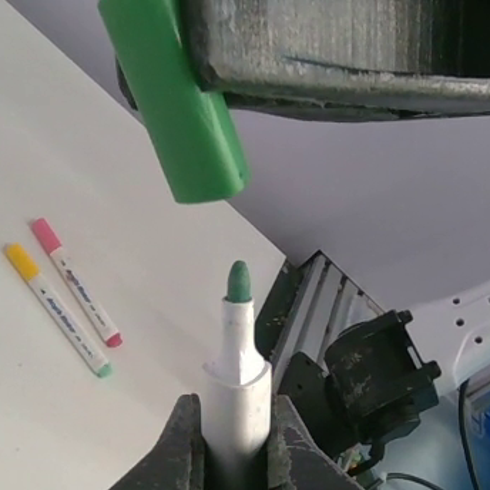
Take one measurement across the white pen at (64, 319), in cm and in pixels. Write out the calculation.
Actual size ~ 12.3 cm
Opposite edges: (9, 245), (107, 375)
Size in pixels = sqrt((107 - 9)**2 + (375 - 245)**2) = 163 px
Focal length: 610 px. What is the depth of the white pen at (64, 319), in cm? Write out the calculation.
Depth = focal length * actual size / size in pixels = 610 * 12.3 / 163 = 46.0 cm
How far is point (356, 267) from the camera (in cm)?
78.6
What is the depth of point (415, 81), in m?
0.107
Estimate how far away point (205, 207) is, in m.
0.690
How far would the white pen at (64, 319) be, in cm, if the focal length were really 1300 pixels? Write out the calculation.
Depth = focal length * actual size / size in pixels = 1300 * 12.3 / 163 = 98.1 cm
